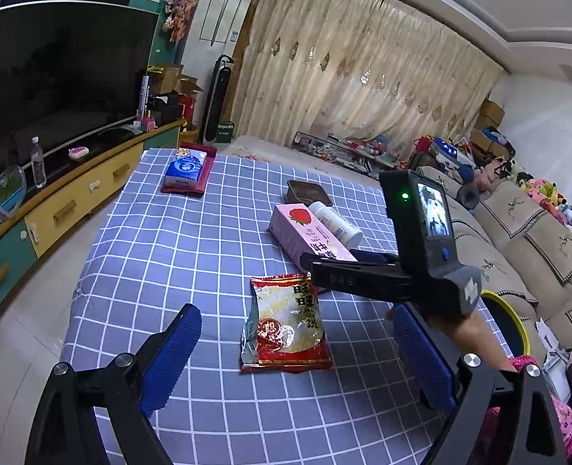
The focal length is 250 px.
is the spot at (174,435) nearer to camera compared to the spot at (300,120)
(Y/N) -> Y
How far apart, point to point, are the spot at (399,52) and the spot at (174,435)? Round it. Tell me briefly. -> Just about 3.1 meters.
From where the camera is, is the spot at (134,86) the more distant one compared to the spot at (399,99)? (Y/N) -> N
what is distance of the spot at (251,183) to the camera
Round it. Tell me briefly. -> Estimated at 0.4 meters.
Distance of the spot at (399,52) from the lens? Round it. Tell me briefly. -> Approximately 2.0 meters.
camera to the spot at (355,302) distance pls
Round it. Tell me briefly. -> Roughly 0.3 meters from the viewpoint.
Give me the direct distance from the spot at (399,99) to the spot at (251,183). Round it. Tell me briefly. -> They're about 2.7 meters apart.
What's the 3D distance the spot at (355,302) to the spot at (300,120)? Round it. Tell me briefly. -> Around 2.7 meters.
